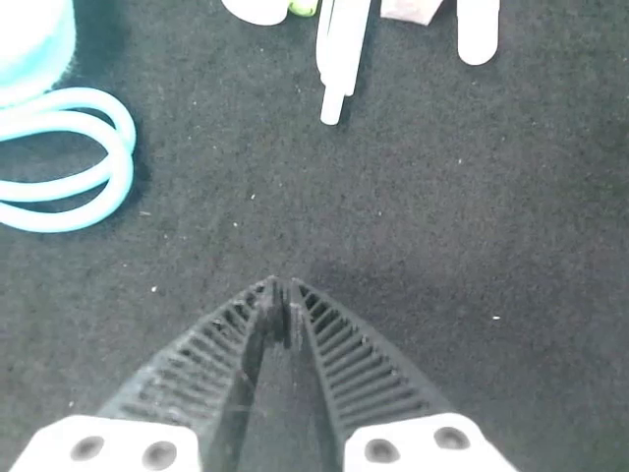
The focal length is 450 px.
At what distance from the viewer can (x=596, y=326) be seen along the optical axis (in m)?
0.141

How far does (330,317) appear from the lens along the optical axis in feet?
0.373

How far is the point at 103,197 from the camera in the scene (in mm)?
138

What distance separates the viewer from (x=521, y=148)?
0.472 ft

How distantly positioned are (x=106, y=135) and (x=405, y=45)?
99 millimetres

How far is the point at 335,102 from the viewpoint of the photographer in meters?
0.141

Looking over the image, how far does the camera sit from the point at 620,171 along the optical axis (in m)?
0.143

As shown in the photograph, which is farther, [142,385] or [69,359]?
[69,359]

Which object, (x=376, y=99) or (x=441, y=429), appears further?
(x=376, y=99)

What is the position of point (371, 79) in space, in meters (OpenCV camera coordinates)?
(0.020, -0.050, 0.146)

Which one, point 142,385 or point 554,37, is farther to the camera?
point 554,37

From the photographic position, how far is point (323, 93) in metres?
0.146

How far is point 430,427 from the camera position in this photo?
0.254ft

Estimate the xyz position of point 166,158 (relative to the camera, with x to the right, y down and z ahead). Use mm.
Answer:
(-47, -24, 146)

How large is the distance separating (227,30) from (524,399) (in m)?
0.152

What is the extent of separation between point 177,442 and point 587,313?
0.129 metres

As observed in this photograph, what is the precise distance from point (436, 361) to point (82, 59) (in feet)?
0.496

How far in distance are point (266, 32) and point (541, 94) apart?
0.091m

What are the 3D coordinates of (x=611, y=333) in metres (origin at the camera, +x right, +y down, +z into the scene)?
(0.096, 0.032, 0.141)

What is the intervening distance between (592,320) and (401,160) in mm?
78

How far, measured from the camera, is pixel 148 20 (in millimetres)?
148
